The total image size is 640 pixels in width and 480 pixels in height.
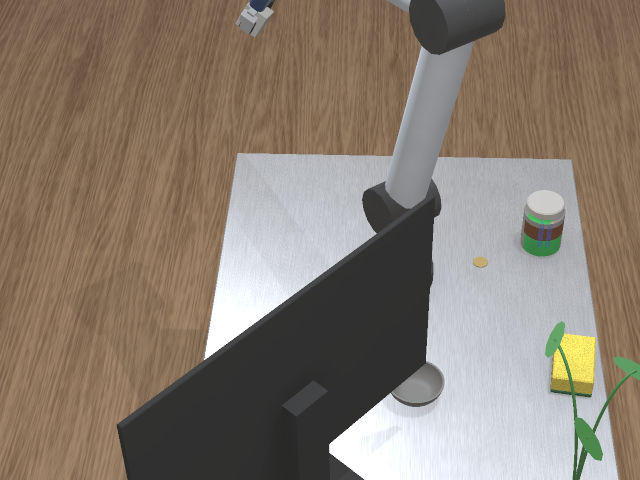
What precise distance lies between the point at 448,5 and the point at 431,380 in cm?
60.1

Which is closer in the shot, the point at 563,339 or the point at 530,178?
the point at 563,339

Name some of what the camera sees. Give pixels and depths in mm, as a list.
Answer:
- bowl (421, 387): 1894 mm

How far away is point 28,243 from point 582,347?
1.620m

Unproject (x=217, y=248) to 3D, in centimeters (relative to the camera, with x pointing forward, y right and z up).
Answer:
(304.7, -24.9, -2.1)

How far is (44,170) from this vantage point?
327.9 cm

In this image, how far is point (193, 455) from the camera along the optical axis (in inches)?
56.09

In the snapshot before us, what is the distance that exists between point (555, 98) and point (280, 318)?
2214mm

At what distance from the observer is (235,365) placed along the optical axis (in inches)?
55.11

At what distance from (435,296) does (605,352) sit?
0.872m

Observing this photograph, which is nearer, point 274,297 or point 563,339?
point 563,339

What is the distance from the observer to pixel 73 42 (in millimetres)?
3718

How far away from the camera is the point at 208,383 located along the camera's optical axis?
4.517 feet

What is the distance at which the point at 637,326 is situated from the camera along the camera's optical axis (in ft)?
9.286

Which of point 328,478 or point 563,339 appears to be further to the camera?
point 563,339

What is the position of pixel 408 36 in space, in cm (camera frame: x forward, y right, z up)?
(370.8, 26.2, 60.2)

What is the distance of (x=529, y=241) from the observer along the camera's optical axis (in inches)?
82.16

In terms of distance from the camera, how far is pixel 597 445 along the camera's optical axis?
146.2cm
